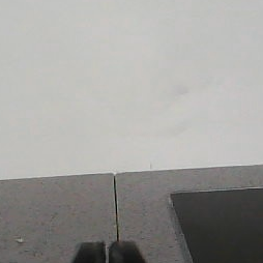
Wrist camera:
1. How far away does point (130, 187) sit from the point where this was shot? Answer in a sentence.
Point (130, 187) appears at a camera distance of 62.0 cm.
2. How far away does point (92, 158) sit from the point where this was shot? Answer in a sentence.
Point (92, 158) appears at a camera distance of 66.9 cm.
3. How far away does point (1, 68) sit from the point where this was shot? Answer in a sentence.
Point (1, 68) appears at a camera distance of 63.5 cm.
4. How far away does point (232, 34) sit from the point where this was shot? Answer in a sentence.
Point (232, 34) appears at a camera distance of 64.5 cm.
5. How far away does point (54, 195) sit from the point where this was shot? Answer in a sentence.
Point (54, 195) appears at a camera distance of 60.1 cm.
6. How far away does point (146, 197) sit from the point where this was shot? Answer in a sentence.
Point (146, 197) appears at a camera distance of 58.3 cm.
